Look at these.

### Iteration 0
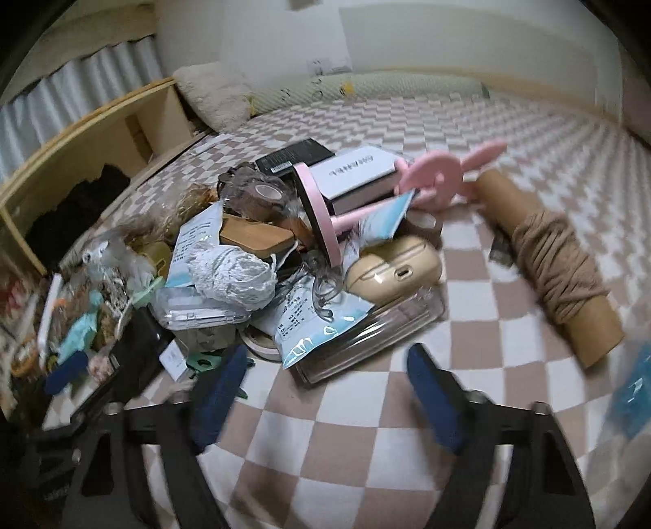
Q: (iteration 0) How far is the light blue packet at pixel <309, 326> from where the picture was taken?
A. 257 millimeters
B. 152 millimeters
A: B. 152 millimeters
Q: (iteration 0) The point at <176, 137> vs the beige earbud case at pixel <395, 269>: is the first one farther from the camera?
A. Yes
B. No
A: A. Yes

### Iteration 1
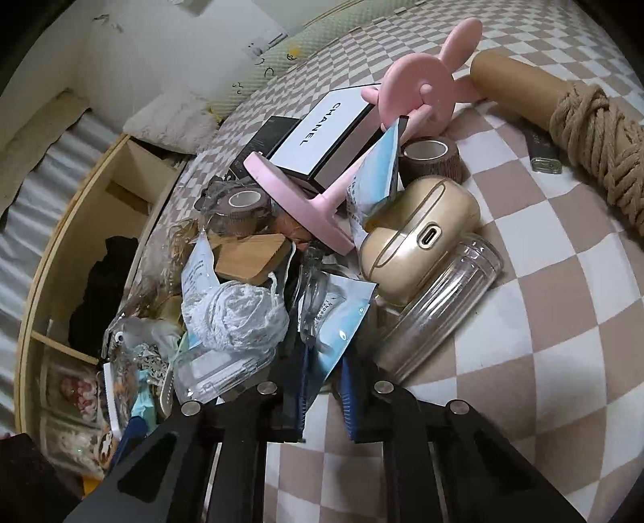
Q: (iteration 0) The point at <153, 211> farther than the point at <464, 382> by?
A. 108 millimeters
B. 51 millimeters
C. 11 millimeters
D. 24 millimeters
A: A. 108 millimeters
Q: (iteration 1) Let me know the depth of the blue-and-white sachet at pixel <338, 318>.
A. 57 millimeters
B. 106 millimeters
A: B. 106 millimeters
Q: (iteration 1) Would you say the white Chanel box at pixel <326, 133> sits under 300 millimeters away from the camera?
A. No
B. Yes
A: B. Yes
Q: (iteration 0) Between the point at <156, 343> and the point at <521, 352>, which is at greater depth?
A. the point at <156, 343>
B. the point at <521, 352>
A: A. the point at <156, 343>
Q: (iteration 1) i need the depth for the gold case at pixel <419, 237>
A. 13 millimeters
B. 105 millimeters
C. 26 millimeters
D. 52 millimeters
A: B. 105 millimeters
